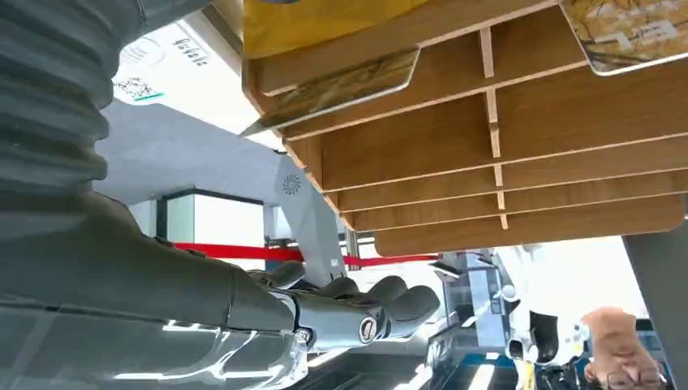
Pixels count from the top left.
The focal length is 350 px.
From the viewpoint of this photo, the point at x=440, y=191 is 211 mm away.
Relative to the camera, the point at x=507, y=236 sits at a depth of 231 mm.
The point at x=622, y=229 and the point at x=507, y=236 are 62 mm apart.
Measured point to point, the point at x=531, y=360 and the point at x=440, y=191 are 1872 mm apart.
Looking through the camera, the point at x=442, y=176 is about 213 mm away.
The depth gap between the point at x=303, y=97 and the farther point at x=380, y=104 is 32 mm.
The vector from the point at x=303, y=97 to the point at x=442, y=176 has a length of 116 mm.
